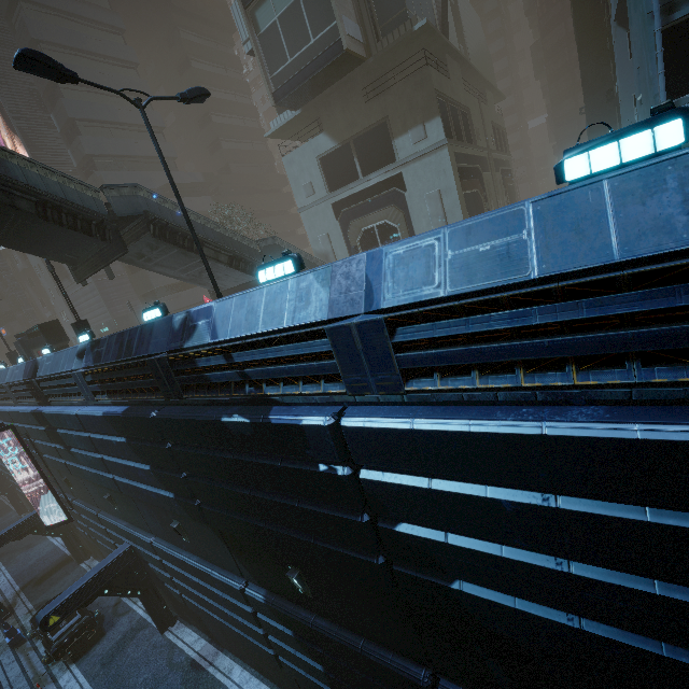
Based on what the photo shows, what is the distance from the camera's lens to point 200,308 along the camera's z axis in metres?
7.68

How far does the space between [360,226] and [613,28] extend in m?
17.3

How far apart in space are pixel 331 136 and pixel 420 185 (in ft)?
24.1

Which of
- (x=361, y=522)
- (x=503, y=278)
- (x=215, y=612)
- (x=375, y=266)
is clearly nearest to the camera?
(x=503, y=278)

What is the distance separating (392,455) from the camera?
484 centimetres

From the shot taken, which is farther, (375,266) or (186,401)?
(186,401)

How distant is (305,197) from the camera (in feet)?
87.2

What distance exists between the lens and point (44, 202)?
36.7ft

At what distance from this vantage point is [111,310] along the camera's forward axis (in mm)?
33156

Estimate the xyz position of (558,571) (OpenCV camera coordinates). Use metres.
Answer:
(2.55, 2.71, 4.11)

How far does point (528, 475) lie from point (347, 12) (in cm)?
2467

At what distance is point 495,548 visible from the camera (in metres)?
4.55

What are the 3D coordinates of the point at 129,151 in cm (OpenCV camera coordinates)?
(-2069, -1862, 3319)

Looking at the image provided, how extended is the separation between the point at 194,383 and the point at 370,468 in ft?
15.6

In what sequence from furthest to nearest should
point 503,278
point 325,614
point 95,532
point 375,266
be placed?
point 95,532
point 325,614
point 375,266
point 503,278

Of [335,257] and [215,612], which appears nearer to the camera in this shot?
[215,612]

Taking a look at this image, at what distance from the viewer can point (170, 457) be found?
9.22 m

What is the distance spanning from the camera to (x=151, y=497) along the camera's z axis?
11.5 metres

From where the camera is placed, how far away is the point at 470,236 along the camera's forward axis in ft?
13.4

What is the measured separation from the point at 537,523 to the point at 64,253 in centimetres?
1830

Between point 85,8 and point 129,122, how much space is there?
972cm

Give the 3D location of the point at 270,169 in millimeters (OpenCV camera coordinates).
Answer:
(-10529, -24978, 49188)

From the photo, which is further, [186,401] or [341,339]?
[186,401]
